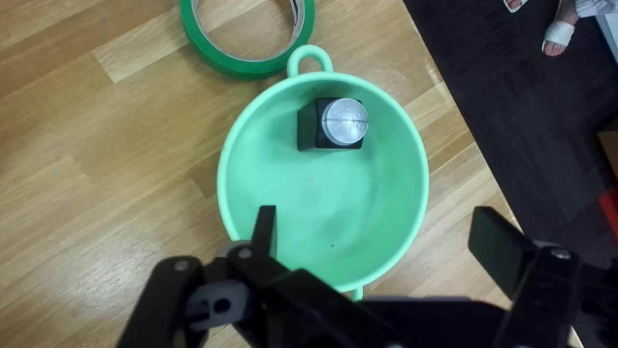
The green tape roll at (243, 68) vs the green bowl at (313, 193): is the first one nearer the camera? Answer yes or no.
Yes
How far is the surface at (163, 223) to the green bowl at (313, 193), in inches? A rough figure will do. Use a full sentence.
The distance from the surface at (163, 223) to the green bowl at (313, 193) is 5 inches.
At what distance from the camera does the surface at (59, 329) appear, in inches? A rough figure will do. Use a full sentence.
From the viewpoint of this photo, the surface at (59, 329) is 10 inches away.
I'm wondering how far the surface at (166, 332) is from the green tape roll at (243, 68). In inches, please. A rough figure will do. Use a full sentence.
The straight-line distance between the green tape roll at (243, 68) and the surface at (166, 332) is 8 inches.
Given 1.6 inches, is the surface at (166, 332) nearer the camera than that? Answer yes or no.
No
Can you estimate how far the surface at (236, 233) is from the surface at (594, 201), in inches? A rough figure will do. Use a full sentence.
The actual distance between the surface at (594, 201) and the surface at (236, 233) is close to 64 inches.
